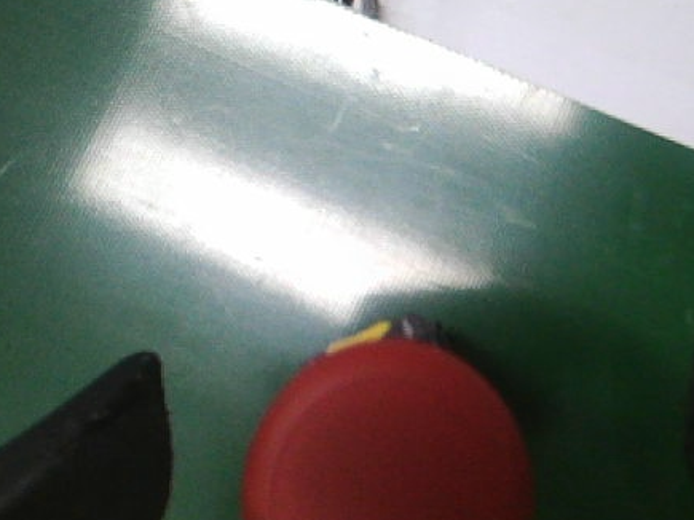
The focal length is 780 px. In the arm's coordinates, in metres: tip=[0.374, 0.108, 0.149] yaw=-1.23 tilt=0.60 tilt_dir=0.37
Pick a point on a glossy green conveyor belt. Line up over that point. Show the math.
Glossy green conveyor belt: pixel (185, 160)
Where the gripper would land: (444, 409)
Error right in the picture ≈ -0.061 m
Error up in the picture ≈ 0.057 m
Picture right, in the arm's axes = (cos(yaw), sin(yaw)) = (cos(-1.23), sin(-1.23)) = (0.334, -0.942)
Picture up, in the arm's axes = (-sin(yaw), cos(yaw)) = (0.942, 0.334)
Move = error right × picture right + error up × picture up = -0.061 × (0.334, -0.942) + 0.057 × (0.942, 0.334) = (0.033, 0.076) m
Target = tip + move = (0.374, 0.108) + (0.033, 0.076) = (0.407, 0.184) m
Length of the move = √(0.033² + 0.076²) = 0.083 m
Already lined up (within 0.02 m)? 0.083 ≥ 0.02, so no
